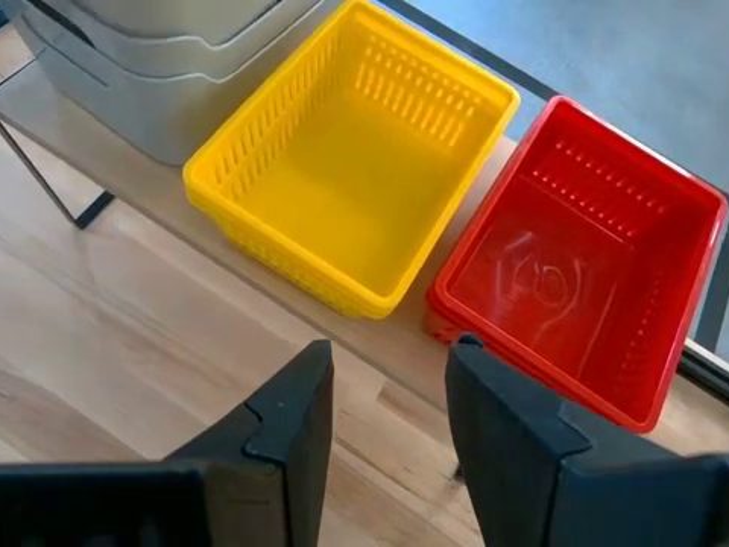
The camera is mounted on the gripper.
What is the range offset of the red baskets at pixel x=580, y=266 behind the point at x=480, y=227?
Answer:
That's about 76 millimeters.
Can you tell me whether the point at x=126, y=249 or the yellow baskets at pixel x=353, y=160 is closer to the camera?
Answer:
That's the yellow baskets at pixel x=353, y=160.
What's the camera depth reading for the point at x=590, y=49?
Answer:
Close to 1915 millimeters.
Quick one: the point at x=82, y=411 or the point at x=394, y=186, which is farther out from the camera?
Answer:
The point at x=82, y=411 sits farther back.
